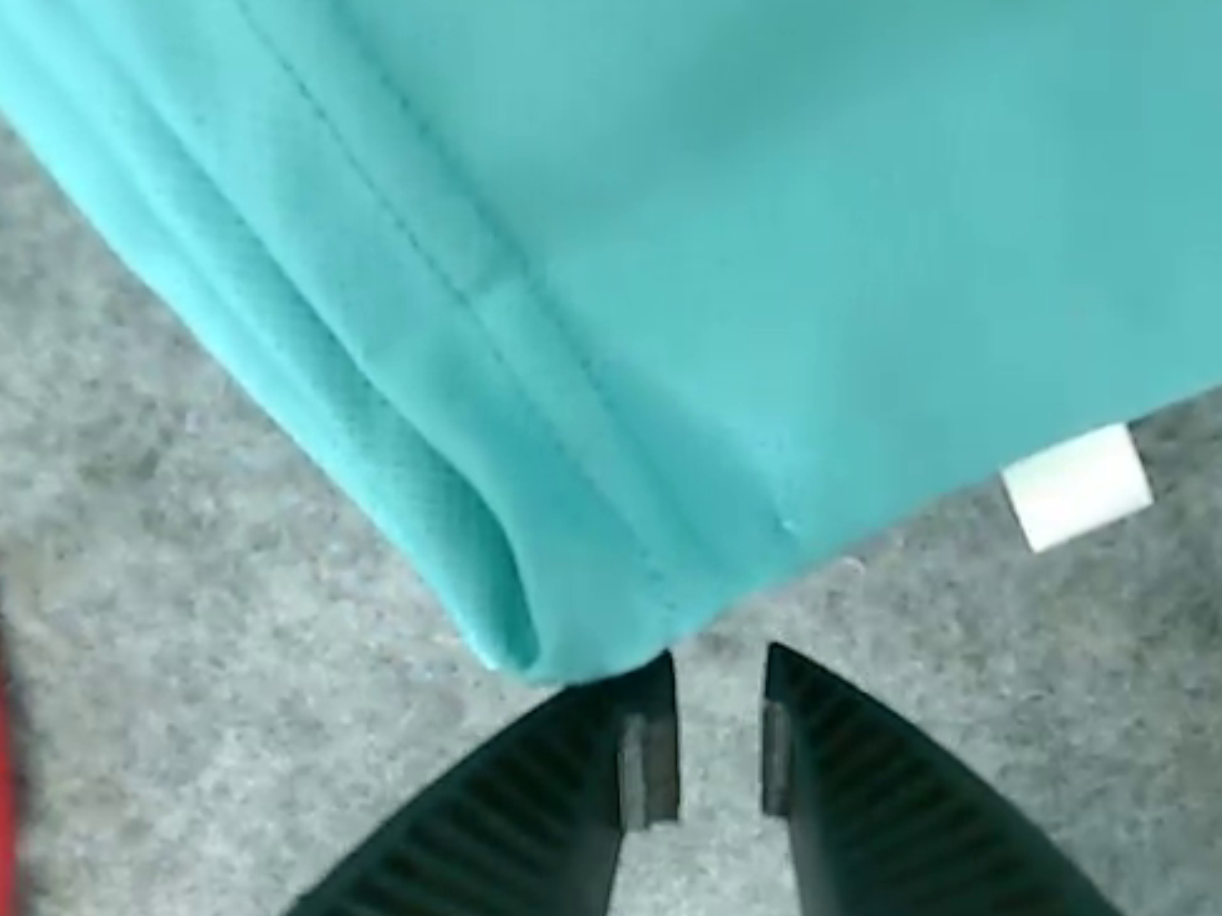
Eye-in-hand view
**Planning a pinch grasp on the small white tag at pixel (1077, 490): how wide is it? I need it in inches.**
0.6

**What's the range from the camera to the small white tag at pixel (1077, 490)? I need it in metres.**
0.128

